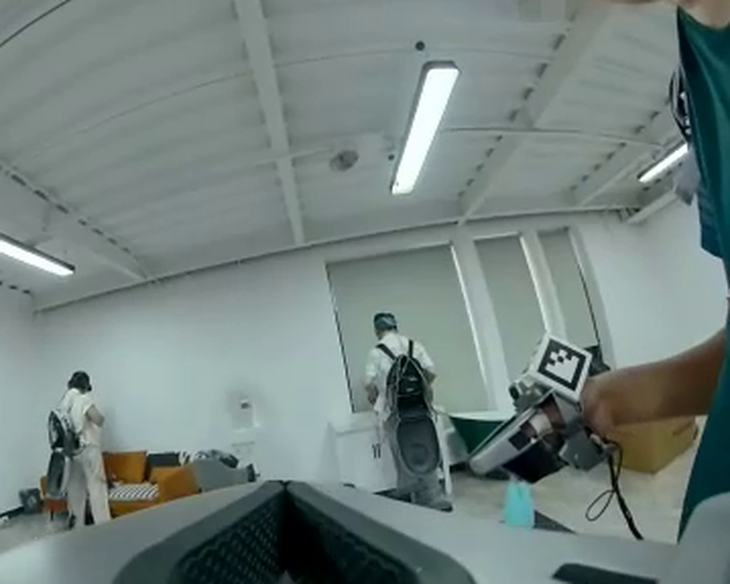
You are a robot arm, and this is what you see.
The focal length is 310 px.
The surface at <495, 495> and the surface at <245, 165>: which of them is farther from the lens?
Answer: The surface at <495, 495>.
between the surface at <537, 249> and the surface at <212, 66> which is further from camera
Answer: The surface at <537, 249>.
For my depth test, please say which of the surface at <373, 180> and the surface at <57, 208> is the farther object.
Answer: The surface at <373, 180>.
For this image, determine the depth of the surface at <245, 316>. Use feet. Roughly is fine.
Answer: 11 ft.
